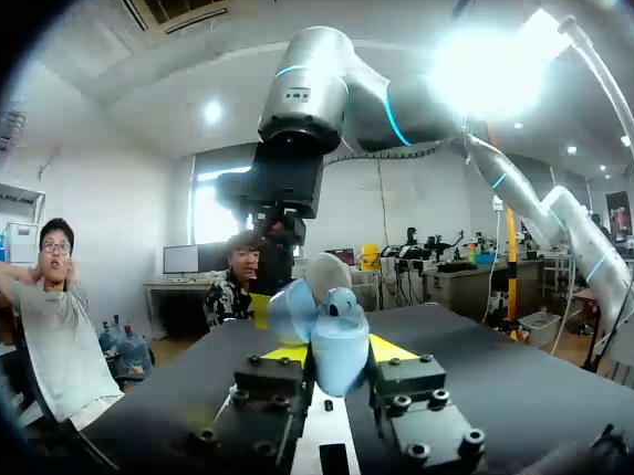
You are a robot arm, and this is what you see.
Of the case at (338, 342) and point (461, 176), which sits deeper in the scene?
=> point (461, 176)
Can you tell how far point (312, 166) is from the camera? Roughly is fine.
=> 22 centimetres
Find out if point (142, 206) is farther than 100 centimetres from the camera
Write 1 for yes and 0 for no.
=> 1
Which object has the greater depth, point (280, 151) or point (188, 138)?
=> point (188, 138)
How much distance separates the camera from point (219, 357)? Roughly is fine.
=> 40 centimetres
For this image, determine the depth of point (222, 377). Roughly is fine.
=> 32 centimetres
